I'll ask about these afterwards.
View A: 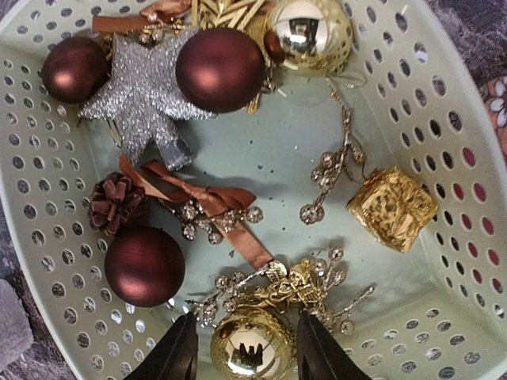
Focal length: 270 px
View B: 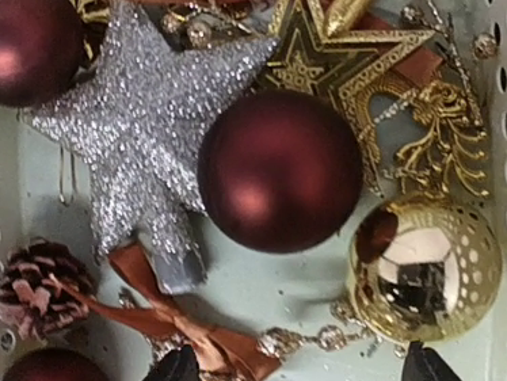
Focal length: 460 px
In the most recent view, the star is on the left.
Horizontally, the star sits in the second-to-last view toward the left.
